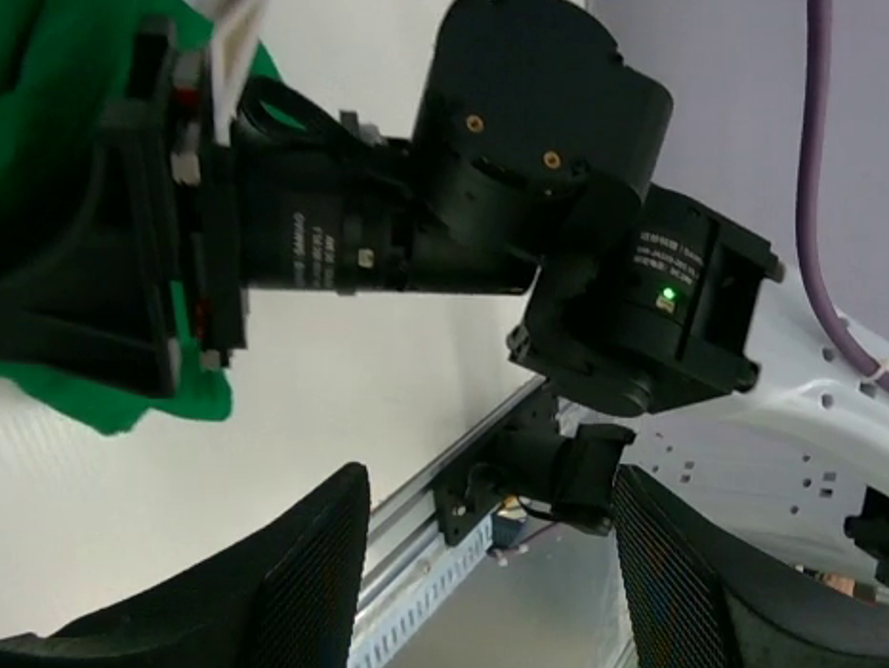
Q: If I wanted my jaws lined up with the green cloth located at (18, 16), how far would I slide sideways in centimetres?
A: 17.7 cm to the left.
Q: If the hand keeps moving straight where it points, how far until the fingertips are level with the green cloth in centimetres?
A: Roughly 20.2 cm.
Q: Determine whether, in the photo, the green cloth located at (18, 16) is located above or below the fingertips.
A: Above.
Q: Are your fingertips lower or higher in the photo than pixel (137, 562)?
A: Higher.
